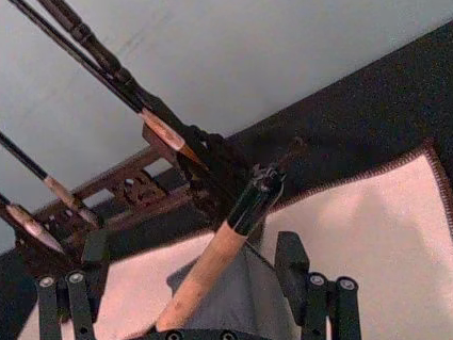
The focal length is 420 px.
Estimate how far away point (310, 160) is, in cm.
35.2
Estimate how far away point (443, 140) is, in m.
0.267
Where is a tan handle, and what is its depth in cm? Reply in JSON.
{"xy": [226, 243], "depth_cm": 19.8}
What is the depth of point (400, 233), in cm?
23.9
